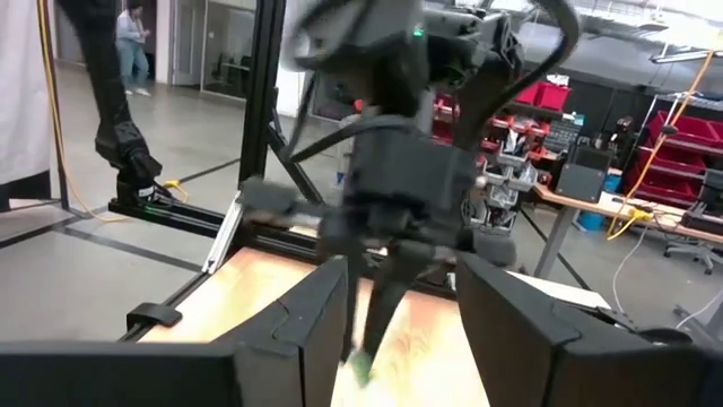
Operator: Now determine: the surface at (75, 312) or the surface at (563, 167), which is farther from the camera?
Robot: the surface at (563, 167)
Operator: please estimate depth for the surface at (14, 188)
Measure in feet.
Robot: about 6.8 feet
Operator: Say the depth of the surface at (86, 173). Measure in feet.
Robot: about 9.2 feet
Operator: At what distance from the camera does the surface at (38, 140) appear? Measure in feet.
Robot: about 7.0 feet
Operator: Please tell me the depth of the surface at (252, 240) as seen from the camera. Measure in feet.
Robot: about 2.2 feet
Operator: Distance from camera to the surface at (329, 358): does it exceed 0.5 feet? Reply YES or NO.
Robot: NO
